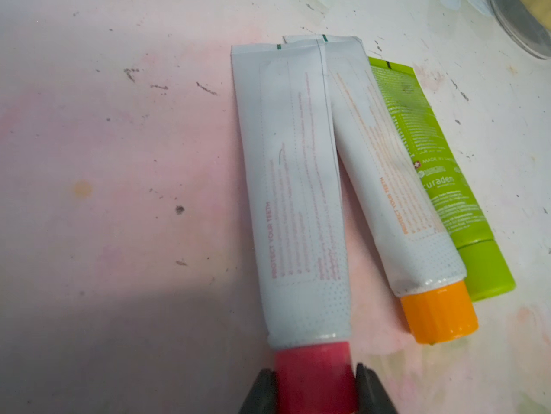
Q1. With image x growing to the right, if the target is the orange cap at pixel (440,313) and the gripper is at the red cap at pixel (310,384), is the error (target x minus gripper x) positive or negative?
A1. positive

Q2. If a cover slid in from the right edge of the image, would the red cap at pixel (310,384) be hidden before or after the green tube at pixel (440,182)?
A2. after

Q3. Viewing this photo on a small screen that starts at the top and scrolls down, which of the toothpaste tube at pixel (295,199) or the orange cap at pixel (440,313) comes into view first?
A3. the toothpaste tube

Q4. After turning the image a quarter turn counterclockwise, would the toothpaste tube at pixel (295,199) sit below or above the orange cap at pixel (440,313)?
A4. below

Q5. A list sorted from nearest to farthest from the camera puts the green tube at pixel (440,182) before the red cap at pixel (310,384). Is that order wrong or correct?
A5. wrong

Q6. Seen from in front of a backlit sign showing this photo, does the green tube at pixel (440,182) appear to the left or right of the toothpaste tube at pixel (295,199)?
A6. right

